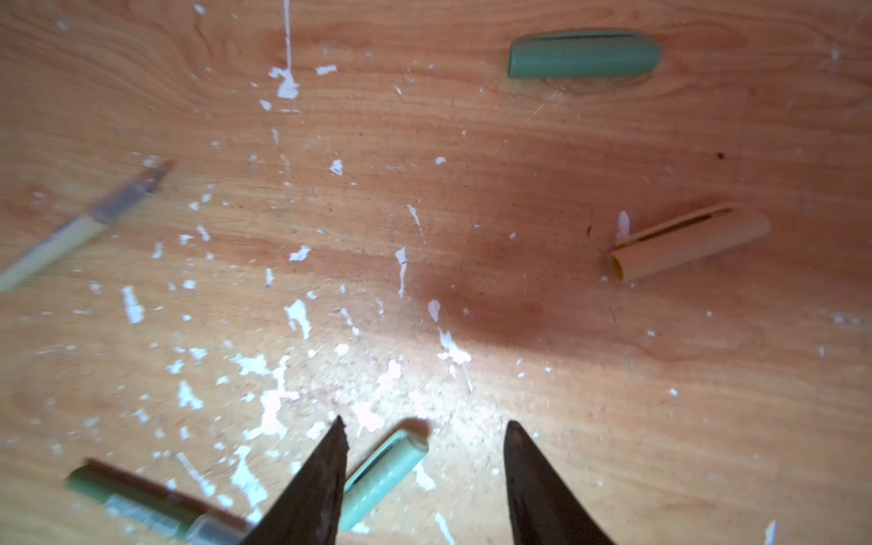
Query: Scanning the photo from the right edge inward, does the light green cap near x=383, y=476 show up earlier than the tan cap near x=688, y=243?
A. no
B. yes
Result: A
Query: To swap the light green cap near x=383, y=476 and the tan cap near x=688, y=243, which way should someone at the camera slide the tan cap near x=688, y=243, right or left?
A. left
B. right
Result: A
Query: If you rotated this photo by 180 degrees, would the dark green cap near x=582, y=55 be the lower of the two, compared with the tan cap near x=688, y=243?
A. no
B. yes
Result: B
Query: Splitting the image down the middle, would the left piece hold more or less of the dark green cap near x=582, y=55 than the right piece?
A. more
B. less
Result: B
